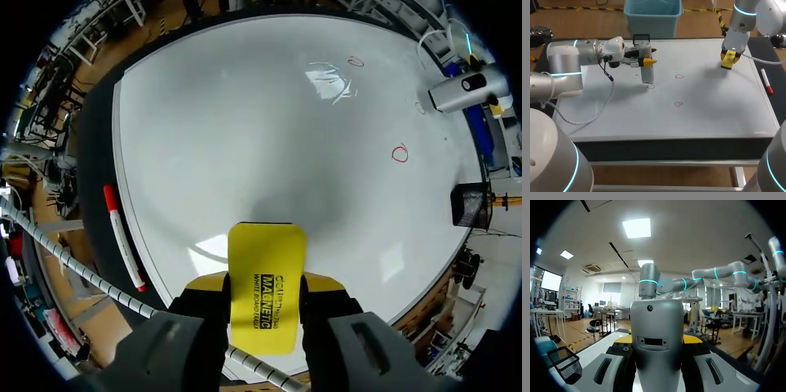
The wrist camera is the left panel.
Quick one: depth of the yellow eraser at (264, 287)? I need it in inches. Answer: The yellow eraser at (264, 287) sits about 3.7 inches away.
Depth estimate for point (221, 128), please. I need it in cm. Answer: 16.8 centimetres or so.
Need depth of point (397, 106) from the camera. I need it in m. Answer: It's about 0.180 metres away.
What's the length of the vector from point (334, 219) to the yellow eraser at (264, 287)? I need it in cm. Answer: About 11.3 centimetres, straight-line.
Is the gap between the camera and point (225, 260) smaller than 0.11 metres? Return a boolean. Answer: False
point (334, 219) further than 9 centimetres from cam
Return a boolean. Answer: True
